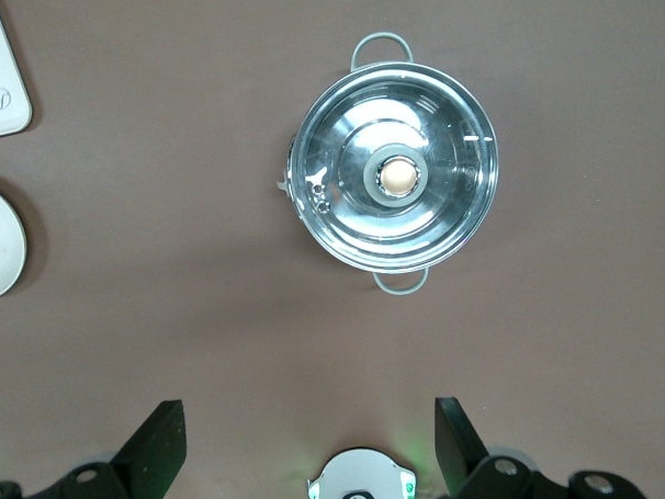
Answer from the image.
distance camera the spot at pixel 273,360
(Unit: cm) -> 70.2 centimeters
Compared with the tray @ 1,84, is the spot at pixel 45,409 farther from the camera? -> Yep
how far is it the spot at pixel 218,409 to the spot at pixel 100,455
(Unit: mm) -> 243 millimeters
